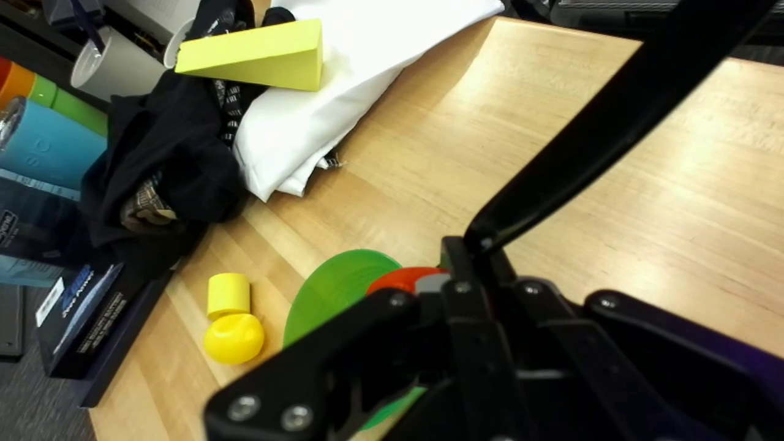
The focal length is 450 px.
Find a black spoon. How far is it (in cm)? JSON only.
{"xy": [550, 163], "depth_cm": 11.3}
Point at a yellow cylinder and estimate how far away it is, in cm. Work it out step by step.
Pixel: (229, 296)
Edges: (207, 297), (250, 297)
Span in the image = 250 − 207 = 43 px
Real span ≈ 3.8 cm
Distance = focal length × real span / span in the image = 450 × 3.8 / 43 = 39.8 cm
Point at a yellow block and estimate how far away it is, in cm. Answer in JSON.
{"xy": [257, 55], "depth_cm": 43.0}
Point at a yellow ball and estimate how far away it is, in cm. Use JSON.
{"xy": [234, 339], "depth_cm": 38.2}
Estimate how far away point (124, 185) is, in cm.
45.0
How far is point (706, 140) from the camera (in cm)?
26.5
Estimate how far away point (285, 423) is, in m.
0.083
